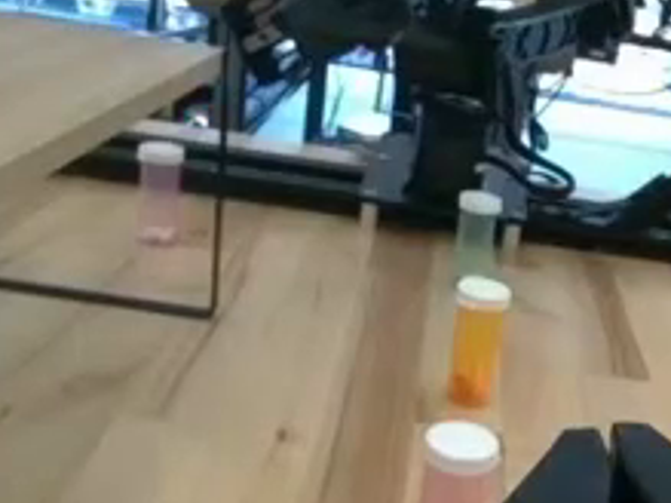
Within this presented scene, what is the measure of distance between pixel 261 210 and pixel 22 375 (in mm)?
290

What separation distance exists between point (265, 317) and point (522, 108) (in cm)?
27.7

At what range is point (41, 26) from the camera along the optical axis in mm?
511

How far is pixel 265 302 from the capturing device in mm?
595

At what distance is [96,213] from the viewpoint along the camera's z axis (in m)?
0.704

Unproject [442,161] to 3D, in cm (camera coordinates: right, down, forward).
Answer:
(8.2, -6.7, 74.6)

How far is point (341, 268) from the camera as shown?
0.661 metres

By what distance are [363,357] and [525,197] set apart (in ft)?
0.900

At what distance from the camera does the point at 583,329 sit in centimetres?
60.7

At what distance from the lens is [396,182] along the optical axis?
76.5 cm

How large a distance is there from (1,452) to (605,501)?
1.266 ft

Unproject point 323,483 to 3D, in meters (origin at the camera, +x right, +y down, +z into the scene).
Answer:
(-0.004, 0.098, 0.425)

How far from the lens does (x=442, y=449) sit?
0.340 metres

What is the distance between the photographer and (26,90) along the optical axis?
39.1cm

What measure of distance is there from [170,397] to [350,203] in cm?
31.5

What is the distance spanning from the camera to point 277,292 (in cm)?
61.1

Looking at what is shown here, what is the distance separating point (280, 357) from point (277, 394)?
0.139ft

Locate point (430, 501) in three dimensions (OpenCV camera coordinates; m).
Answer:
(0.034, 0.089, 0.351)
